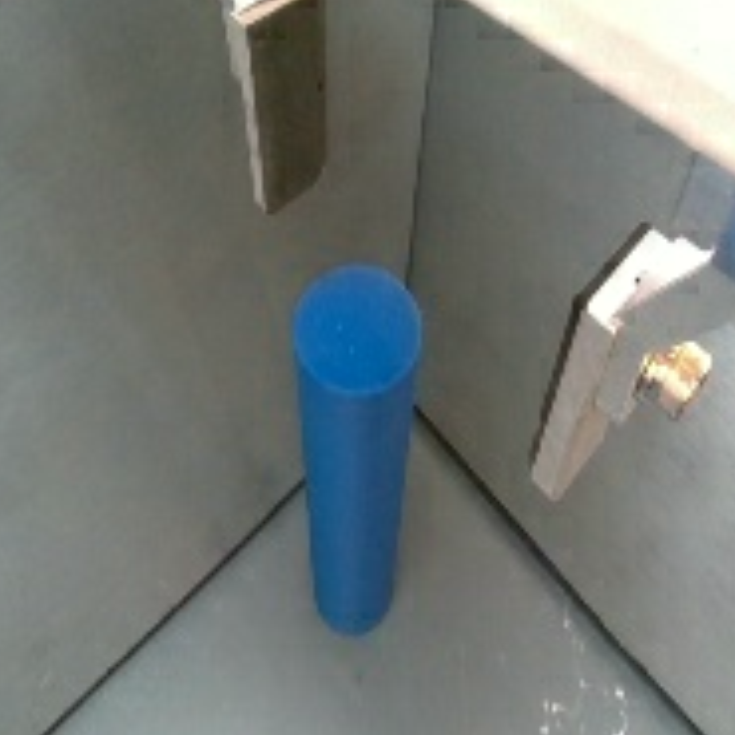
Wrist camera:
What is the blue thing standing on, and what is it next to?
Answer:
It is standing on a grey floor, next to the corner where two grey walls meet.
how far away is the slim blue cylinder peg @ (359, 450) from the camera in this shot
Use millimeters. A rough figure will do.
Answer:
About 201 mm
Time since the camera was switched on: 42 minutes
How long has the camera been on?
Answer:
42 minutes
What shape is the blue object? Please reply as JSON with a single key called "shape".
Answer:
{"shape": "cylinder"}
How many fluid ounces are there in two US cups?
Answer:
Two US cups hold 16 US fluid ounces.
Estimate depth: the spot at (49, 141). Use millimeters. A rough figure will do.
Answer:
About 263 mm
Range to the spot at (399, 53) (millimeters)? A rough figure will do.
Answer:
About 344 mm
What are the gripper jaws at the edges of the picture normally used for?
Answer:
Grasping and holding objects
